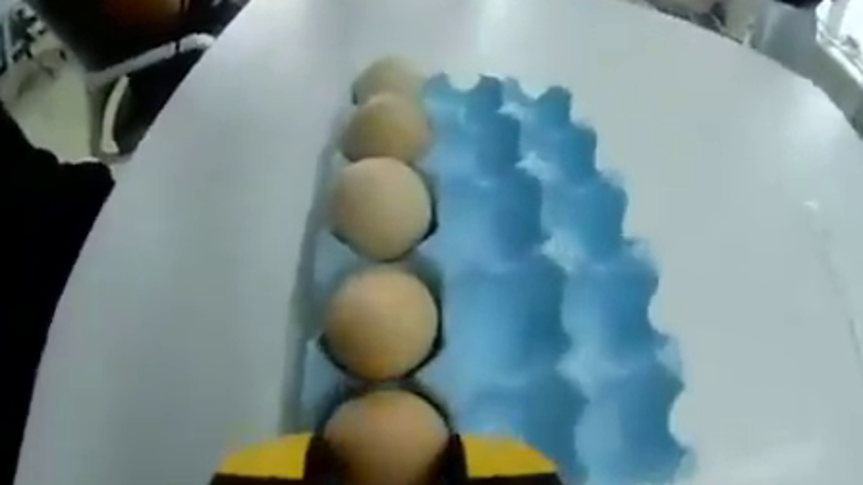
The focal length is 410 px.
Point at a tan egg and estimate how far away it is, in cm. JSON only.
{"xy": [390, 126], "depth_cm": 17.3}
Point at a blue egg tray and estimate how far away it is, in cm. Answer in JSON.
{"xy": [549, 358], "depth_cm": 13.0}
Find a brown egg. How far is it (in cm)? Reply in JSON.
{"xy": [387, 437], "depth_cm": 10.0}
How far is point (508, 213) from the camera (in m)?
0.172
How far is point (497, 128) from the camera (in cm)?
20.6
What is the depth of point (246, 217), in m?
0.206
